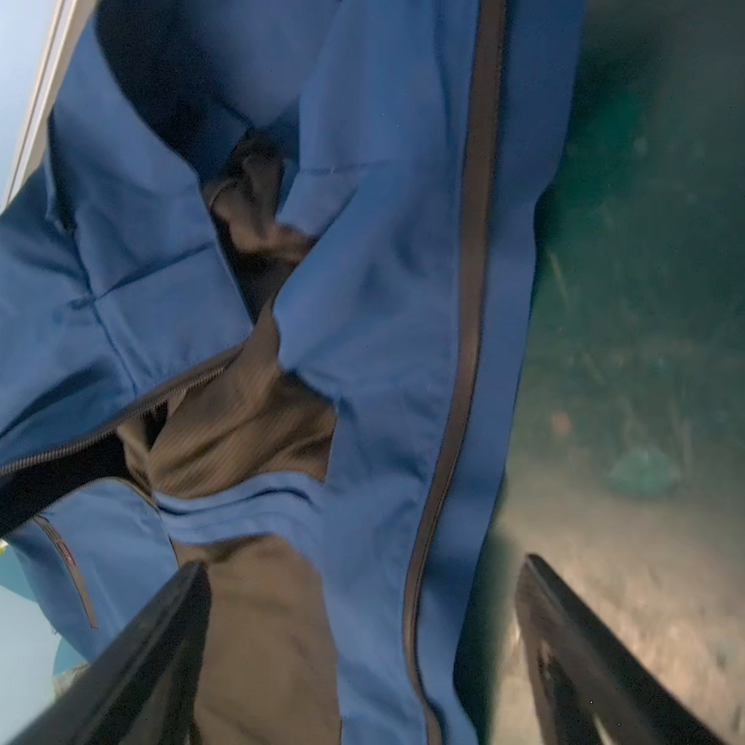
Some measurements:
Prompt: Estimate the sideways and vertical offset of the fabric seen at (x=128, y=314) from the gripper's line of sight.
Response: 10.9 centimetres left; 0.7 centimetres up

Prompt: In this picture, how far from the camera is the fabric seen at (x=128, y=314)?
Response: 20.9 centimetres

